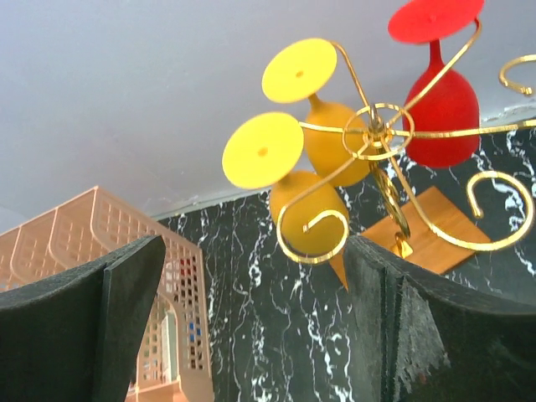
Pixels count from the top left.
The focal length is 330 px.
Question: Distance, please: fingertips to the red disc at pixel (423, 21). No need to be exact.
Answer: I'd put it at 0.27 meters.

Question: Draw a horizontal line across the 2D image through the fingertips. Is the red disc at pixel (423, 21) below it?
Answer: No.

